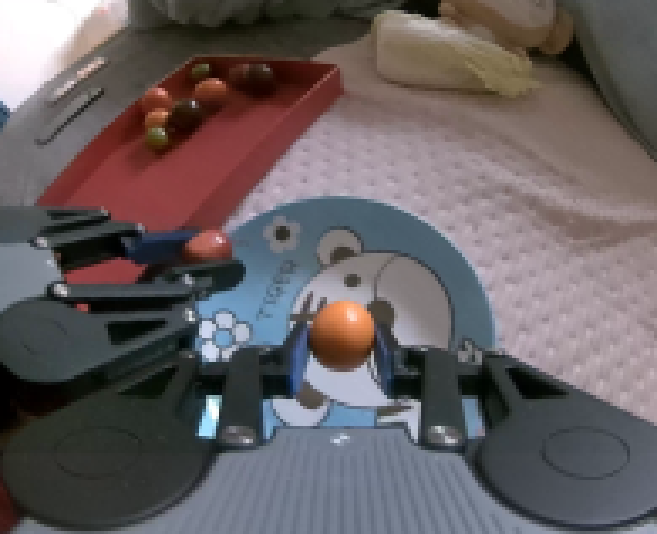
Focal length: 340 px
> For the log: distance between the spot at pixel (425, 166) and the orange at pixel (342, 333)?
20.4 centimeters
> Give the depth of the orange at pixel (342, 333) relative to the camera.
13.2 centimeters
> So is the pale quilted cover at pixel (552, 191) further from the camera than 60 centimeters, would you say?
no
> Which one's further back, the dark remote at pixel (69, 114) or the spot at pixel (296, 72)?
the dark remote at pixel (69, 114)
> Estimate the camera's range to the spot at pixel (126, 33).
64.1 centimeters
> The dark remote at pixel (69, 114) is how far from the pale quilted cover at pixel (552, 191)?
71.0 centimeters
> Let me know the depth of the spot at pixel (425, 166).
28.3 centimeters
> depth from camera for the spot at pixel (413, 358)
10.3 centimeters
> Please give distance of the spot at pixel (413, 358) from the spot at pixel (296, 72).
35.6 centimeters
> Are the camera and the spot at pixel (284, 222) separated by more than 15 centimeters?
yes
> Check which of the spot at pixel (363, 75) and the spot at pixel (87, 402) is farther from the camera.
the spot at pixel (363, 75)
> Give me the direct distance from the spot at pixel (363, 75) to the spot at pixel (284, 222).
22.8 centimeters
